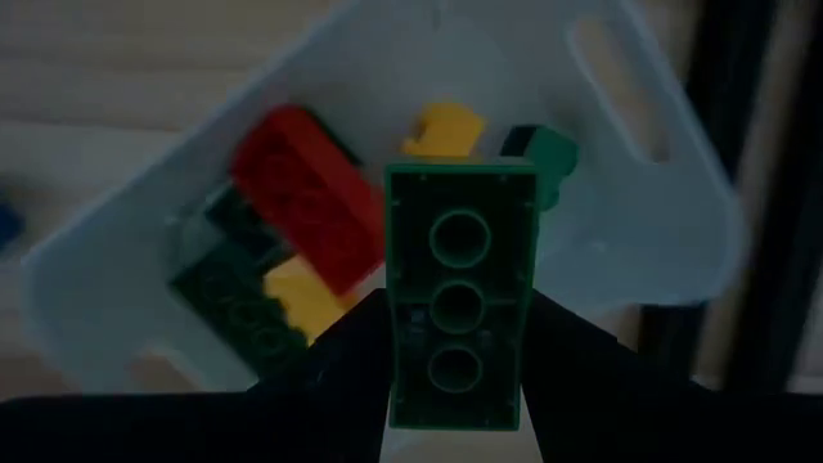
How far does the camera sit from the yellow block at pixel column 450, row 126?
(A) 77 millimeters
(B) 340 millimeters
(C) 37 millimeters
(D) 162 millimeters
(D) 162 millimeters
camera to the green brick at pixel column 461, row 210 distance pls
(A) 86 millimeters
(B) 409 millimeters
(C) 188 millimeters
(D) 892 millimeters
(A) 86 millimeters
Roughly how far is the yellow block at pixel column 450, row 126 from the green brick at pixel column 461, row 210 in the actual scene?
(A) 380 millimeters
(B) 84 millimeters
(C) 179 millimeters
(B) 84 millimeters
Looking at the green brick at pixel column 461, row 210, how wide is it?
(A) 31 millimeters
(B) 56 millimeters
(A) 31 millimeters
